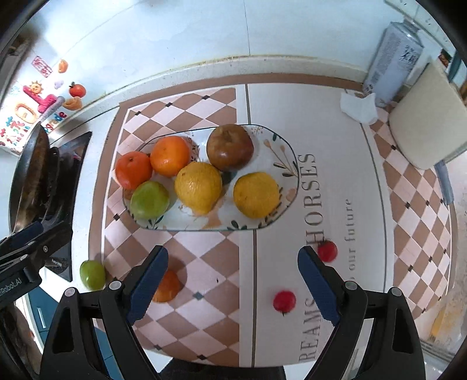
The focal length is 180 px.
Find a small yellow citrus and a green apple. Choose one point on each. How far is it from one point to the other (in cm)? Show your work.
Small yellow citrus: pixel (255, 190), depth ≈ 20.3 cm
Green apple: pixel (149, 198), depth ≈ 22.7 cm
Offset in the image plane ≈ 13.8 cm
Depth offset = 22.7 - 20.3 = 2.4 cm
Straight-line distance = √(offset in the image plane² + depth offset²) = √(13.8² + 2.4²) = 14.0 cm
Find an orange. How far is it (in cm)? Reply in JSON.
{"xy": [171, 150], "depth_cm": 23.7}
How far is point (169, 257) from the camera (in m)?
0.26
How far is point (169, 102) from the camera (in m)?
0.34
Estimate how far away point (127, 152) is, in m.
0.32
